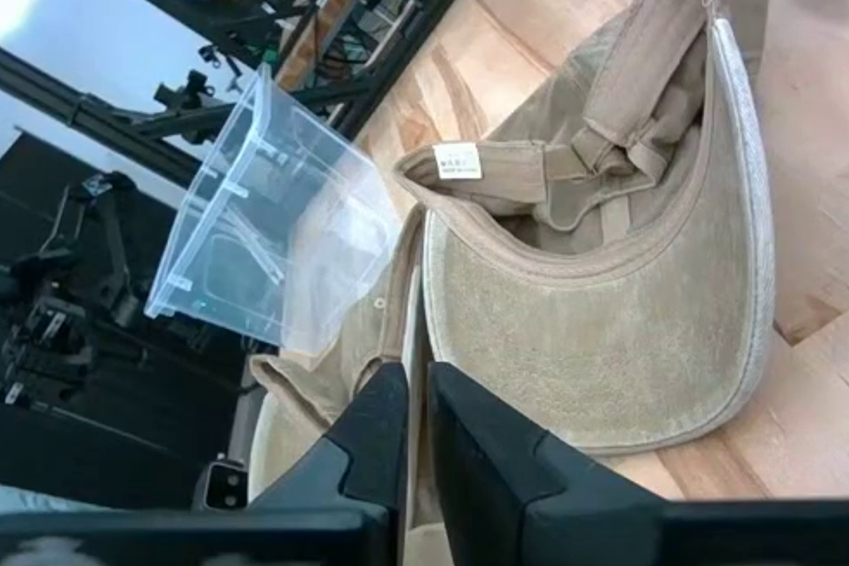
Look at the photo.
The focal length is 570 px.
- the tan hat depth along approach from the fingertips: 16.0 centimeters.
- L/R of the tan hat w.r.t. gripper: Right.
